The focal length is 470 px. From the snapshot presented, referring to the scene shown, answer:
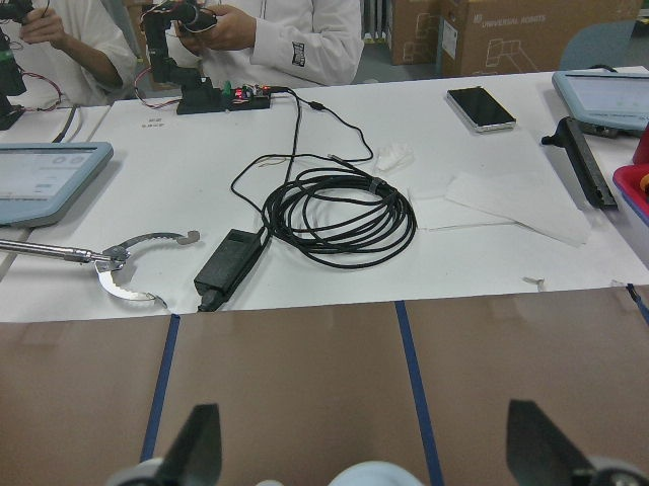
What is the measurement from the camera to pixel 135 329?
488mm

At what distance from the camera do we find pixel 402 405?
414 millimetres

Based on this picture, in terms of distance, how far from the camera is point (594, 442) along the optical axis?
0.380m

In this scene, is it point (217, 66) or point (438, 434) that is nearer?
point (438, 434)

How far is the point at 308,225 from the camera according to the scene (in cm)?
68.7

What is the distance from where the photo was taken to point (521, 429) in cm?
13.5

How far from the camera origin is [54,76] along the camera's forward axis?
4.105 ft

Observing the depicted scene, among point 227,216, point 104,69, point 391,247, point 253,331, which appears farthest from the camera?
point 104,69

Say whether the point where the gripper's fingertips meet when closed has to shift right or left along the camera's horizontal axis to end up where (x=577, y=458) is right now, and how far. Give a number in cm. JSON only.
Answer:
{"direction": "right", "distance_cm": 4.8}

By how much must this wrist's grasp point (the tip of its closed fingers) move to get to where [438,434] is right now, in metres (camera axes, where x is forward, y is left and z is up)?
(0.234, -0.080, -0.103)

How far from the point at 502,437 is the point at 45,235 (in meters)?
0.693

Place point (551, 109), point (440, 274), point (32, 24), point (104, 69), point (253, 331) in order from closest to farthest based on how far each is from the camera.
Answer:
1. point (253, 331)
2. point (440, 274)
3. point (551, 109)
4. point (32, 24)
5. point (104, 69)

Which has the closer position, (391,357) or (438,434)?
(438,434)

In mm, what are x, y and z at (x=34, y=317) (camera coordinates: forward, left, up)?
(605, 382, -100)

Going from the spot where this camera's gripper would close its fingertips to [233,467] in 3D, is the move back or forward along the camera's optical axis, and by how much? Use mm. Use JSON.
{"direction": "forward", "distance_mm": 225}

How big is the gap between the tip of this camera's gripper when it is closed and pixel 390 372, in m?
0.289

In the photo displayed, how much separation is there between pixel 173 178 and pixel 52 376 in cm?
43.4

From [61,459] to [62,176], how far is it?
0.528m

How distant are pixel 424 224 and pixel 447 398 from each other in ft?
1.069

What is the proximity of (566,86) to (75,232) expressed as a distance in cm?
92.1

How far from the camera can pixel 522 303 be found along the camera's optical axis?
0.484m

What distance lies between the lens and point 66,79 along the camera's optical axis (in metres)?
1.269

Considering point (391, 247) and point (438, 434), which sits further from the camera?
point (391, 247)

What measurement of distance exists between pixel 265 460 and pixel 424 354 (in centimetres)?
17.2

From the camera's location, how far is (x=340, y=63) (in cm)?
124.1

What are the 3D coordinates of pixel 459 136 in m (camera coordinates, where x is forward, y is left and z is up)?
(0.862, -0.238, 0.192)

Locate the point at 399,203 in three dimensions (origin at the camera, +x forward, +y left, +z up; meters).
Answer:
(0.719, -0.106, 0.057)
